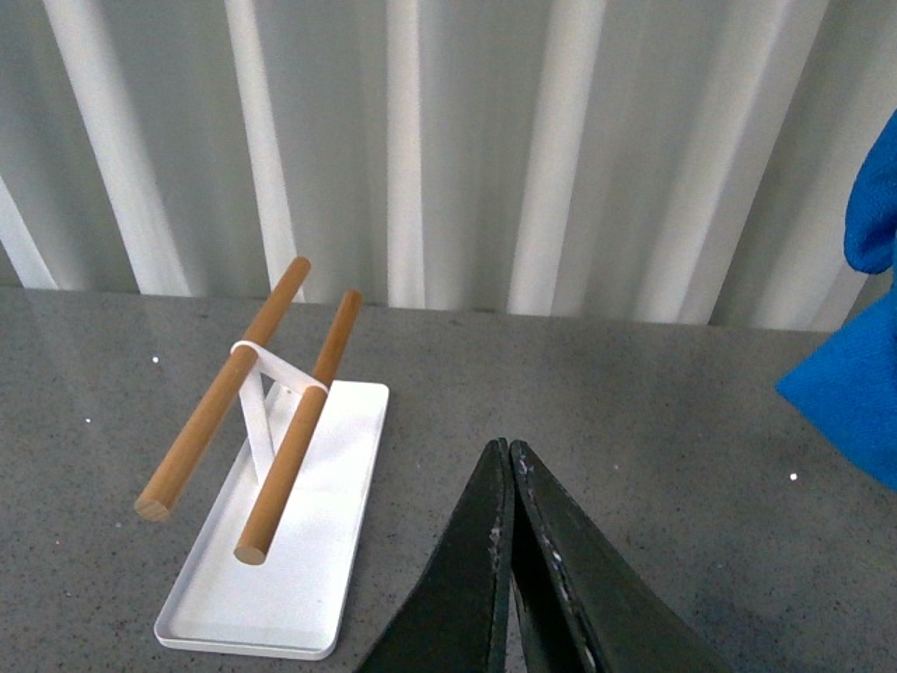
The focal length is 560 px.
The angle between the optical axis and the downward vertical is 57°.
